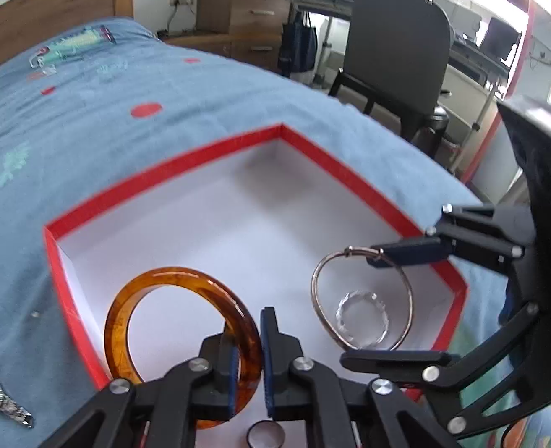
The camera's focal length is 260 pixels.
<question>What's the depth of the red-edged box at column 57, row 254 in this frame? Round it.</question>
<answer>4 inches</answer>
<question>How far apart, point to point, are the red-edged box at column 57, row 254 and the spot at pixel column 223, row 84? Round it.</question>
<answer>14 inches</answer>
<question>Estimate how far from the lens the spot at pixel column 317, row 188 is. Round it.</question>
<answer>8 inches</answer>
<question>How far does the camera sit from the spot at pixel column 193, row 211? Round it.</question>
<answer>7 inches</answer>
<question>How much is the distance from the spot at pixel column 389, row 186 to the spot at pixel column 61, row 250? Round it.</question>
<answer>11 inches</answer>
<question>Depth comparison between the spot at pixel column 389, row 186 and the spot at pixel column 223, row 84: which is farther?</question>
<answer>The spot at pixel column 223, row 84</answer>
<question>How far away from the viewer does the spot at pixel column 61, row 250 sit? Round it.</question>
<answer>5 inches</answer>
